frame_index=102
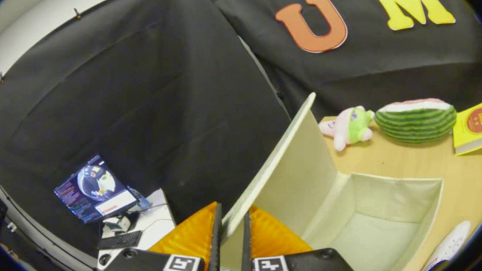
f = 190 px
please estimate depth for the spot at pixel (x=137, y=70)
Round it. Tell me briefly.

Depth: 102 cm.

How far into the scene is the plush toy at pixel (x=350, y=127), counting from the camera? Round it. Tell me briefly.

About 65 cm.

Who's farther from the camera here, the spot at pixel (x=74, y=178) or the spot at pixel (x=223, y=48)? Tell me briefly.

Looks like the spot at pixel (x=223, y=48).

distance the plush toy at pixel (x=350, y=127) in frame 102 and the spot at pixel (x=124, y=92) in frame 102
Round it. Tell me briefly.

About 121 cm.

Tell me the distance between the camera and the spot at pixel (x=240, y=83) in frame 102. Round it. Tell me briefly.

Depth: 124 cm.

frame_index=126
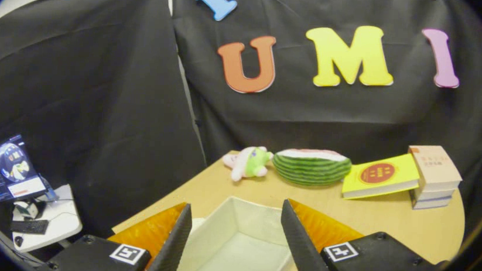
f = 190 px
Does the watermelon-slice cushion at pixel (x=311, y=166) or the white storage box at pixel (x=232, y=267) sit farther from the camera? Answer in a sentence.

That's the watermelon-slice cushion.

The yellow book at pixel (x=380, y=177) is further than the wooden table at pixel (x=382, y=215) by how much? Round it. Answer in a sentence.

The yellow book at pixel (x=380, y=177) is farther by 11 cm.

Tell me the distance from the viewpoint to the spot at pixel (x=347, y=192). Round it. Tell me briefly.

Roughly 54 cm from the viewpoint.

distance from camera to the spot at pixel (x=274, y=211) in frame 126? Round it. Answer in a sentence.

The spot at pixel (x=274, y=211) in frame 126 sits about 36 cm away.

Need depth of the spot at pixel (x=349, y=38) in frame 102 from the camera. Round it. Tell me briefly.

70 cm or so.

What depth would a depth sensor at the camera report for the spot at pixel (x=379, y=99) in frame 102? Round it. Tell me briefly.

76 cm from the camera.

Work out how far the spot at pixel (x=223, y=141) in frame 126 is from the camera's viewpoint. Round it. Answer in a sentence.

I'd estimate 139 cm.

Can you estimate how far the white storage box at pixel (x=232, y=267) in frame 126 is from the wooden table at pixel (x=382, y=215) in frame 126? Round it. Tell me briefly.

roughly 46 cm

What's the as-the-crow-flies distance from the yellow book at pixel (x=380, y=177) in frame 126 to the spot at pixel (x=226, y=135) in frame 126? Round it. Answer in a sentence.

My estimate is 106 cm.

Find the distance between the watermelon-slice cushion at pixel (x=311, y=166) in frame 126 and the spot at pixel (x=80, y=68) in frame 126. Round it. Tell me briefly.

Somewhere around 141 cm.

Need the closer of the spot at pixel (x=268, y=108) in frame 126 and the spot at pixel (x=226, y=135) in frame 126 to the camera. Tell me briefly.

The spot at pixel (x=268, y=108) in frame 126, I think.

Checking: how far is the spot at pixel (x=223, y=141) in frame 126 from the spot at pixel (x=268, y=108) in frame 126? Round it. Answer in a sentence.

I get 48 cm.

